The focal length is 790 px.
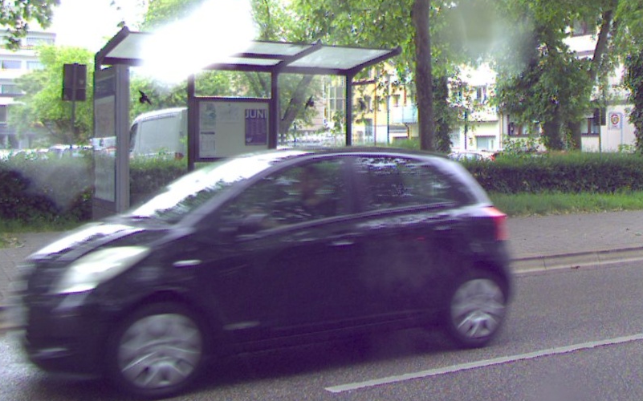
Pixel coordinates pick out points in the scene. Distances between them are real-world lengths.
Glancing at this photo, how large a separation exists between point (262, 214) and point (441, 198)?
6.44 feet

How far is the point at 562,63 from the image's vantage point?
25.4 m

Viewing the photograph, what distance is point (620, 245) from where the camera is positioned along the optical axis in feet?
36.2

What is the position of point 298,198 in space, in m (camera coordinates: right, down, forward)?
(-0.17, -0.02, 5.77)

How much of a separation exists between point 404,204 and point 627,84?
17304 millimetres

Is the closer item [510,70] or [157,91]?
[510,70]

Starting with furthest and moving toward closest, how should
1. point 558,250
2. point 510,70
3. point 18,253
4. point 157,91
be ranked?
point 157,91 > point 510,70 > point 558,250 > point 18,253

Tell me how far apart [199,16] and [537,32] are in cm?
2091

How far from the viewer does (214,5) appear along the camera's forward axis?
40.1 m

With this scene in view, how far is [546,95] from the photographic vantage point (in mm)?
25816

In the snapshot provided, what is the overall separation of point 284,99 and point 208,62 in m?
32.4

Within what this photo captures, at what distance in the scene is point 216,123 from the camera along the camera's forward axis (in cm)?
1311

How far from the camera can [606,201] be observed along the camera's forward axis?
51.9 feet

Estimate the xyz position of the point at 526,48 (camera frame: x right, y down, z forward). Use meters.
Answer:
(7.00, -5.00, 26.49)

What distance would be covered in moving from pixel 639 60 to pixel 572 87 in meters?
4.48

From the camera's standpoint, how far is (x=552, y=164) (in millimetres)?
19610

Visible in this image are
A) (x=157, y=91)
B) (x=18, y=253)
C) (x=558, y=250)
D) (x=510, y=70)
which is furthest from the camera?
(x=157, y=91)

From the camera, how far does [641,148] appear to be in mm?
21254

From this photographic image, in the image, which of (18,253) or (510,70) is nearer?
(18,253)

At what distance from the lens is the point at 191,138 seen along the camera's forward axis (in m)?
12.9

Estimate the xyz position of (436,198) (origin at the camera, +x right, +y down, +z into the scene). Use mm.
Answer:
(979, -26, 6711)

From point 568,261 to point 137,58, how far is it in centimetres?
708
